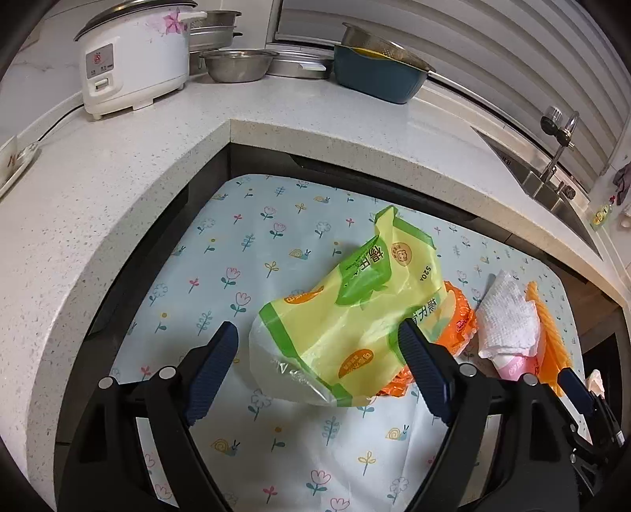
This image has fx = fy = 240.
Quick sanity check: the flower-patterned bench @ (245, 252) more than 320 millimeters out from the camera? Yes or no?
no
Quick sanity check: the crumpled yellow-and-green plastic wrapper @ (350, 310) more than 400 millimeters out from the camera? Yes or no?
no
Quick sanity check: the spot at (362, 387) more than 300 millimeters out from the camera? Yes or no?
no
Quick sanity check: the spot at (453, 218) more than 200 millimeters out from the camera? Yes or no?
yes
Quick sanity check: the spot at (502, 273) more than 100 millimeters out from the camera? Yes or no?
yes
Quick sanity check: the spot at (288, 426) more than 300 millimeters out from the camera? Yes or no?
no
